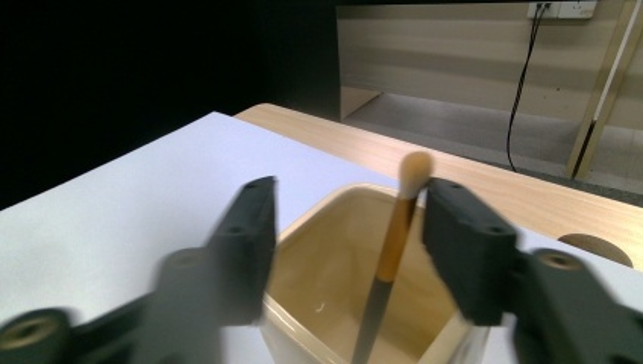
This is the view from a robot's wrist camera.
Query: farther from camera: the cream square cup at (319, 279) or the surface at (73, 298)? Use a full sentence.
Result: Of the cream square cup at (319, 279) and the surface at (73, 298), the camera is farther from the surface at (73, 298).
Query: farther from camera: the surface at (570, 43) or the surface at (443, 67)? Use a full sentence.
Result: Of the surface at (570, 43) and the surface at (443, 67), the camera is farther from the surface at (443, 67).
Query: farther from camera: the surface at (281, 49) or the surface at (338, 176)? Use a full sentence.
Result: Of the surface at (281, 49) and the surface at (338, 176), the camera is farther from the surface at (281, 49).
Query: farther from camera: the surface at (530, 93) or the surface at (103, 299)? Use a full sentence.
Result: Of the surface at (530, 93) and the surface at (103, 299), the camera is farther from the surface at (530, 93).
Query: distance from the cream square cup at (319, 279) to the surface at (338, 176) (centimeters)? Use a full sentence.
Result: The Euclidean distance from the cream square cup at (319, 279) to the surface at (338, 176) measures 19.8 cm.
